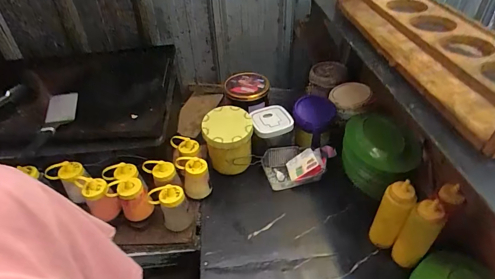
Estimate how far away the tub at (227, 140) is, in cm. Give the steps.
Edges: (227, 105), (227, 175)
Actual size ≈ 20.3 cm
Apparent size = 175 - 105 = 70 px
Focal length ≈ 310 px
Depth = focal length * actual size / apparent size = 310 * 20.3 / 70 = 89.9 cm
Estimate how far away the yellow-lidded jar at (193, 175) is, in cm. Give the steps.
Edges: (186, 156), (202, 199)
Actual size ≈ 12.2 cm
Apparent size = sqrt((202 - 186)^2 + (199 - 156)^2) = 46 px
Depth = focal length * actual size / apparent size = 310 * 12.2 / 46 = 82.2 cm
